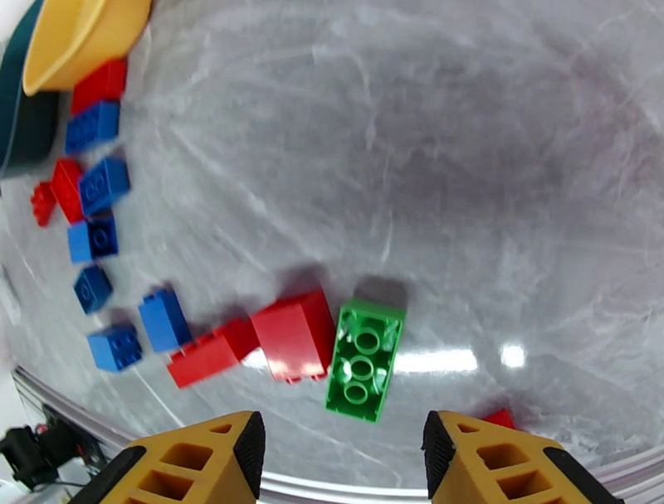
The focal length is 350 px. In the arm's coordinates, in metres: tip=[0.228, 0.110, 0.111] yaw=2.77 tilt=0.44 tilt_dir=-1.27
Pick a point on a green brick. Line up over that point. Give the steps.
Green brick: pixel (363, 358)
Where the gripper would land: (393, 331)
Gap right in the picture ~ -0.014 m
Gap up in the picture ~ -0.015 m
Picture right, in the arm's axes = (cos(yaw), sin(yaw)) = (cos(2.77), sin(2.77)) = (-0.932, 0.363)
Picture up, in the arm's axes = (-sin(yaw), cos(yaw)) = (-0.363, -0.932)
Move = gap right * picture right + gap up * picture up = -0.014 * (-0.932, 0.363) + (-0.015) * (-0.363, -0.932) = (0.018, 0.009) m
New position = tip + move = (0.228, 0.110) + (0.018, 0.009) = (0.246, 0.119) m
Distance to move = sqrt(0.018**2 + 0.009**2) = 0.02012 m
Already lined up (within 0.02 m)? 0.02012 >= 0.02, so no
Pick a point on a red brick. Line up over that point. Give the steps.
Red brick: pixel (295, 336)
Where the gripper would land: (393, 331)
Gap right in the picture ~ -0.047 m
Gap up in the picture ~ -0.003 m
Picture right, in the arm's axes = (cos(yaw), sin(yaw)) = (cos(2.77), sin(2.77)) = (-0.932, 0.363)
Picture up, in the arm's axes = (-sin(yaw), cos(yaw)) = (-0.363, -0.932)
Move = gap right * picture right + gap up * picture up = -0.047 * (-0.932, 0.363) + (-0.003) * (-0.363, -0.932) = (0.045, -0.014) m
New position = tip + move = (0.228, 0.110) + (0.045, -0.014) = (0.273, 0.096) m
Distance to move = sqrt(0.045**2 + (-0.014)**2) = 0.047 m
Already lined up (within 0.02 m)? 0.047 >= 0.02, so no
